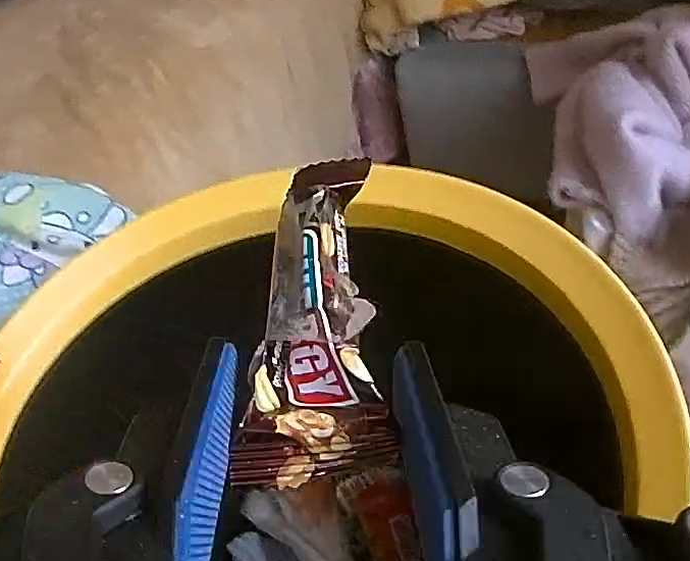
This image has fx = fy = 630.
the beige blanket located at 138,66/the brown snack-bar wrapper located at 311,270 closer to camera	the brown snack-bar wrapper
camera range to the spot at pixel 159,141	437mm
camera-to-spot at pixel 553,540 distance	72mm
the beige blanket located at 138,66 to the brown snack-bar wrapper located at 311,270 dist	414mm
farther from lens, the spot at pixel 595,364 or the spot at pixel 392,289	the spot at pixel 392,289
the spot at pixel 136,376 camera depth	289mm
